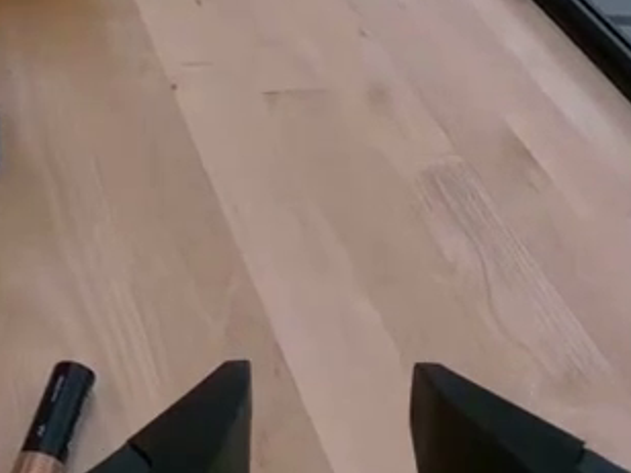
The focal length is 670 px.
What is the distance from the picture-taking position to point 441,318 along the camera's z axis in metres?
0.28

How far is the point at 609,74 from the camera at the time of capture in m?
0.46

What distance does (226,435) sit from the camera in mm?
76

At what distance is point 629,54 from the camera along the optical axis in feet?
1.46

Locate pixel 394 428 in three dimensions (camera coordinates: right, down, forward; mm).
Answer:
(28, 69, 238)

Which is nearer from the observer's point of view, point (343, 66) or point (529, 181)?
point (529, 181)

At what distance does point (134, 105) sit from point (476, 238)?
17.1 centimetres

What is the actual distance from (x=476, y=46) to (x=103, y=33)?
0.761ft

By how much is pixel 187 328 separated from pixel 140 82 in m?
0.14

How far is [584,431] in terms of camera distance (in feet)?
0.86

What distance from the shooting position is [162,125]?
0.31 m

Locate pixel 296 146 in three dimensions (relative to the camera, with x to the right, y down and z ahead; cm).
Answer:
(-1.0, -4.3, 32.4)

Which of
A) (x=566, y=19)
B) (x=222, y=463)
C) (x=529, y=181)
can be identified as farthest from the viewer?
(x=566, y=19)

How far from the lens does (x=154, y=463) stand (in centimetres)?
6.7

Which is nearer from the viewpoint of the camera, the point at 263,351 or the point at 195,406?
the point at 195,406

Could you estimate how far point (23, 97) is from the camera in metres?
0.29

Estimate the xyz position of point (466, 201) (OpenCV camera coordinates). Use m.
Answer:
(0.073, -0.017, 0.332)

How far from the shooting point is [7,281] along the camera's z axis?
0.23 metres

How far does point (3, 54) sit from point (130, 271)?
5.50 inches

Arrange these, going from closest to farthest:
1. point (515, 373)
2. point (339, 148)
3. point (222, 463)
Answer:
point (222, 463)
point (515, 373)
point (339, 148)

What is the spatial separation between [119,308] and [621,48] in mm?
371

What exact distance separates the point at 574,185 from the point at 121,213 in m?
0.24

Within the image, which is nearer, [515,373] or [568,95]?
[515,373]
